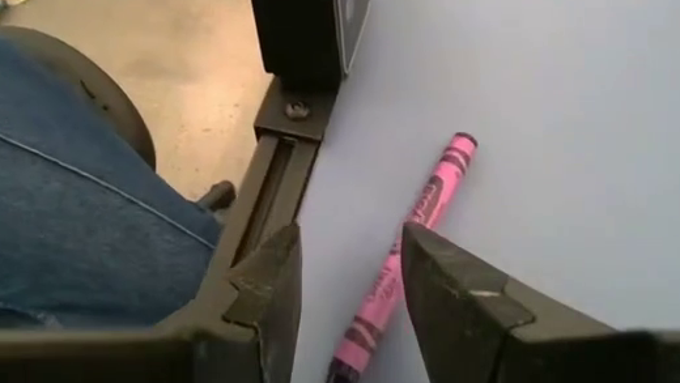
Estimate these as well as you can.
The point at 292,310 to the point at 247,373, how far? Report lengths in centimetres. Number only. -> 3.5
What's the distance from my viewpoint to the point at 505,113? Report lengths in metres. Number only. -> 0.158
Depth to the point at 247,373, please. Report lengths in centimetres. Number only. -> 5.0
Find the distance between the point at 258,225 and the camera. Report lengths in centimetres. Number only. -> 13.2
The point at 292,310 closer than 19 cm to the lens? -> Yes.
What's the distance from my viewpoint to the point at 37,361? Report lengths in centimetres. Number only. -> 3.4
